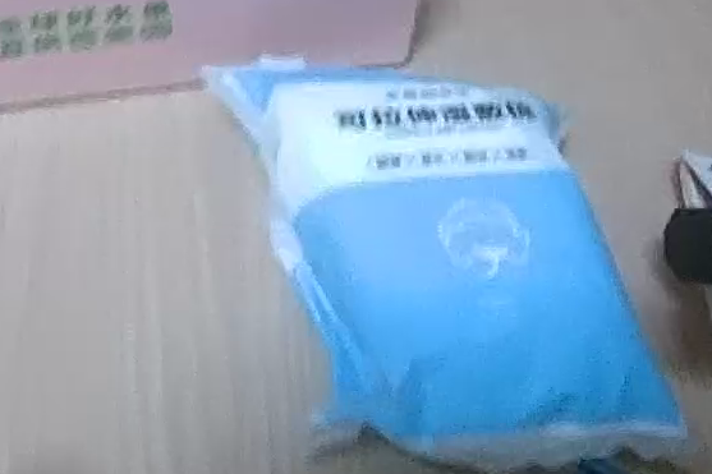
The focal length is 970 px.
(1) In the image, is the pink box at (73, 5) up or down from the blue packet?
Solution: up
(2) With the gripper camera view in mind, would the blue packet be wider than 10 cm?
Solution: no
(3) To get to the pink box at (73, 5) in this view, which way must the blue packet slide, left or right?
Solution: left
